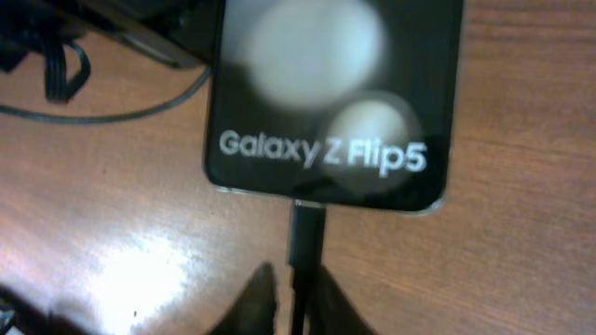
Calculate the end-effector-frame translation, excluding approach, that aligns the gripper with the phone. right: 0.009 meters, up: 0.055 meters
